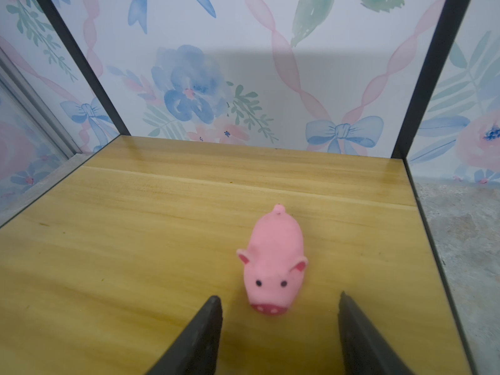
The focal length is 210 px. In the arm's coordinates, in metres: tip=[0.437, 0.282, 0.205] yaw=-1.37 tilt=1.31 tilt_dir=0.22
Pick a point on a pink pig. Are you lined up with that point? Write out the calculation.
Pink pig: pixel (275, 262)
Where the gripper would land if lowered straight down: (276, 307)
Offset right in the image ≈ 0.000 m
Offset up in the image ≈ 0.013 m
Image right, in the arm's axes = (cos(yaw), sin(yaw)) = (cos(-1.37), sin(-1.37)) = (0.199, -0.980)
Image up, in the arm's axes = (-sin(yaw), cos(yaw)) = (0.980, 0.199)
Move = offset right * image right + offset up * image up = 0.000 * (0.199, -0.980) + 0.013 * (0.980, 0.199) = (0.013, 0.003) m
Goal = tip + move = (0.437, 0.282) + (0.013, 0.003) = (0.450, 0.285) m
Distance to move = sqrt(0.013^2 + 0.003^2) = 0.013 m
Lined up (within 0.02 m)? 0.013 < 0.02, so yes
